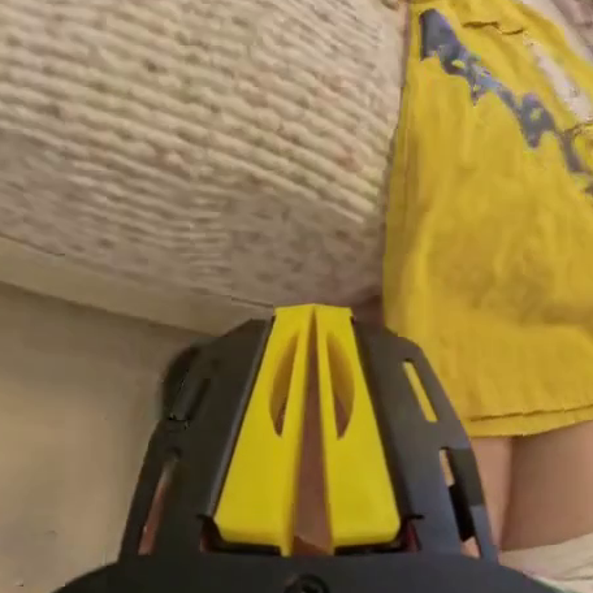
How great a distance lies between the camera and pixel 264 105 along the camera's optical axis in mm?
178

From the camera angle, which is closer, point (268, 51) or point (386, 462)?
point (386, 462)

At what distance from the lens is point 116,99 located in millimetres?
160

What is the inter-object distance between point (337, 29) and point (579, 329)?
0.35m

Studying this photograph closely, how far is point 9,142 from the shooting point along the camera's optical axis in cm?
15.5

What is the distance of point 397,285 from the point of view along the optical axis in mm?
238

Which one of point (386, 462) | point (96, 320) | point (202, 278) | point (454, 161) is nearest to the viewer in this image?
point (386, 462)

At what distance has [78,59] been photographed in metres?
0.14

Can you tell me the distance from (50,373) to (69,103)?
0.59 meters

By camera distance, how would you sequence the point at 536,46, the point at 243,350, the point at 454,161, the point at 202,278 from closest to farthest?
the point at 243,350 < the point at 454,161 < the point at 202,278 < the point at 536,46

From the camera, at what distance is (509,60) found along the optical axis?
0.31 m

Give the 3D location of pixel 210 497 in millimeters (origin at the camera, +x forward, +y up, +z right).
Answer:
(64, -39, -17)

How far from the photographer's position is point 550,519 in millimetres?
259

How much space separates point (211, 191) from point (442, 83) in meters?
0.17

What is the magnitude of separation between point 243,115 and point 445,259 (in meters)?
0.16

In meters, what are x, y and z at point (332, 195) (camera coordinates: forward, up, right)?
(0.203, 0.057, 0.020)

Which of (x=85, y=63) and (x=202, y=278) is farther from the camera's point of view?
(x=202, y=278)

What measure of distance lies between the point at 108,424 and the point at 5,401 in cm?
20.0

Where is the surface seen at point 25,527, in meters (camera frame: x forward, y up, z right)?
(0.469, -0.400, -0.490)

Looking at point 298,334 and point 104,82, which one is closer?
point 298,334

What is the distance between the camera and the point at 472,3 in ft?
1.02

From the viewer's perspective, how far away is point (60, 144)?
0.17 m

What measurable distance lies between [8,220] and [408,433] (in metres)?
0.27
